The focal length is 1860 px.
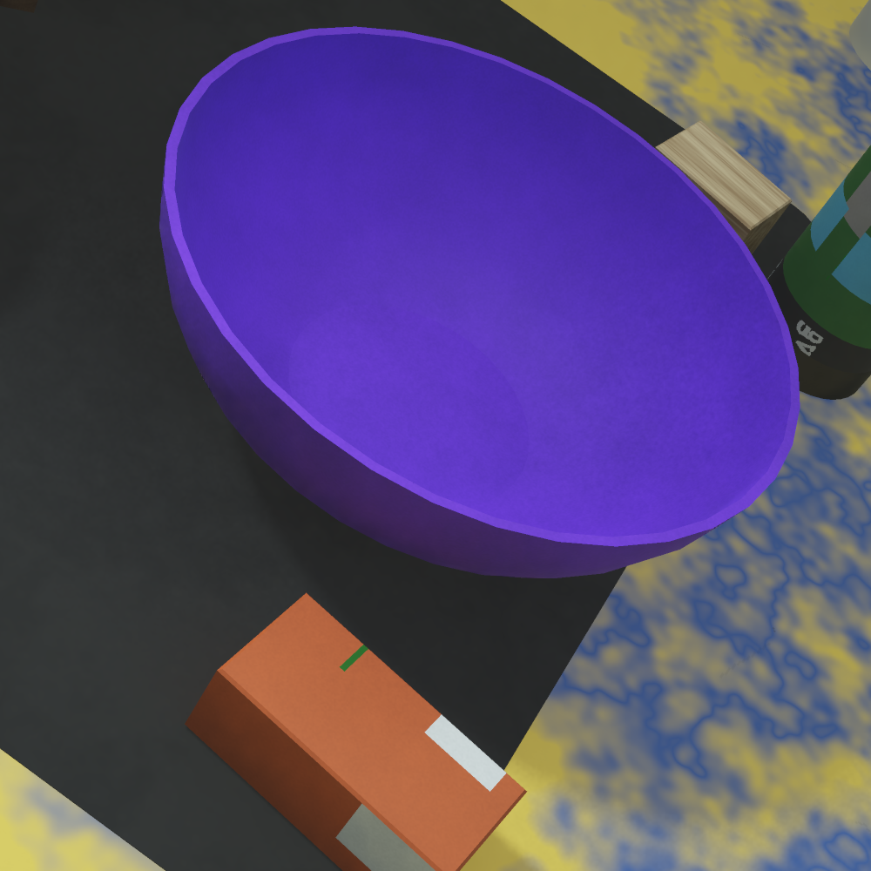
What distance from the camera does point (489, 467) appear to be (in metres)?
0.57

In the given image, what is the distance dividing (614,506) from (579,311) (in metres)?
0.08

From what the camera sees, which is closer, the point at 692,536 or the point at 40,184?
the point at 692,536

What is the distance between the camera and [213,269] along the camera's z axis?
0.55 metres

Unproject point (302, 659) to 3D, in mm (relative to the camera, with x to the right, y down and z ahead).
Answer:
(-33, 56, 462)

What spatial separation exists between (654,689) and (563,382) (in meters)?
0.11

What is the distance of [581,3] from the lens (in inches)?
30.44

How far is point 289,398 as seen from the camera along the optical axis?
45.9cm

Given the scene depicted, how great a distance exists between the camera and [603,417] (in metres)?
0.59

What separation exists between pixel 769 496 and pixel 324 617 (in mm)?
205

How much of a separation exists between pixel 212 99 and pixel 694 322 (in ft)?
0.55

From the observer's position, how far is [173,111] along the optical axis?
2.032 feet

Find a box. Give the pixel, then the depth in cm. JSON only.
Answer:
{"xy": [350, 749], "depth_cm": 45.0}

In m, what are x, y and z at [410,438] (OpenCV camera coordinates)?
(-0.007, 0.001, 0.561)

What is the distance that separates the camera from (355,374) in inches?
22.40

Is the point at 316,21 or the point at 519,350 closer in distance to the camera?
the point at 519,350

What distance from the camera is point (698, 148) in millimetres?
669

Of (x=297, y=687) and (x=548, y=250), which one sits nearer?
(x=297, y=687)
